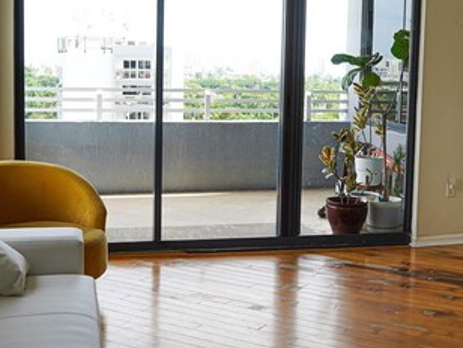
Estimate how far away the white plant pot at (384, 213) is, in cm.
593.4
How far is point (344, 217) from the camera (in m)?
5.770
